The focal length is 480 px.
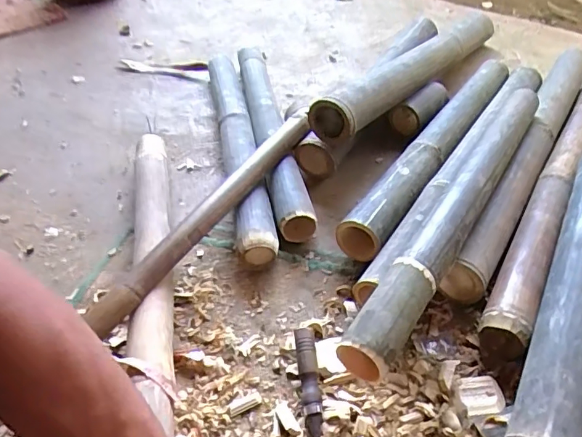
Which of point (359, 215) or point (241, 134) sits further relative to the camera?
point (241, 134)

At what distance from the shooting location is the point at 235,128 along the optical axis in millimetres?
927

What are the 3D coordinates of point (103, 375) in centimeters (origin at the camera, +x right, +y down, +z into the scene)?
(-12.7, 10.7, 33.6)

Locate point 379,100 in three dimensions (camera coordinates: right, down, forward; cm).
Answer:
(16.0, -21.3, 86.2)

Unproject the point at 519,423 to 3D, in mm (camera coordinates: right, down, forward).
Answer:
(229, 205, 469)

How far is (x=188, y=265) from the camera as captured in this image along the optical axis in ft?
2.41

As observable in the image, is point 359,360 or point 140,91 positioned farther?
point 140,91

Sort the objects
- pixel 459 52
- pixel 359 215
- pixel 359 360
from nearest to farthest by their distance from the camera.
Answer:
pixel 359 360 → pixel 359 215 → pixel 459 52

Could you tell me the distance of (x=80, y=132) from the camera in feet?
3.39

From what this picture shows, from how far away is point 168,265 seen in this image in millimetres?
637

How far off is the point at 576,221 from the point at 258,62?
2.494ft

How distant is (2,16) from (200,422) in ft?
4.53

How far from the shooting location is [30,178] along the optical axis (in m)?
0.90

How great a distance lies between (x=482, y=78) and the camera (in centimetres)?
99.5

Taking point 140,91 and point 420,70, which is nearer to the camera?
point 420,70

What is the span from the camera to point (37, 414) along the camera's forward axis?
31.8cm

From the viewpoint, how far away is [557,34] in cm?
130.6

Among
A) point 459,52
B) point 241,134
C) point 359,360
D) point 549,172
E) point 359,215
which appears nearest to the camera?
point 359,360

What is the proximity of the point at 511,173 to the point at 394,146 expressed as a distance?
10.14 inches

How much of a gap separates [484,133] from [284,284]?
42.1 cm

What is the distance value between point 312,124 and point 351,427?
1.607 ft

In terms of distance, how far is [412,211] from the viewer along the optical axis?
0.72 meters

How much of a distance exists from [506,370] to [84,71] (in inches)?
47.04
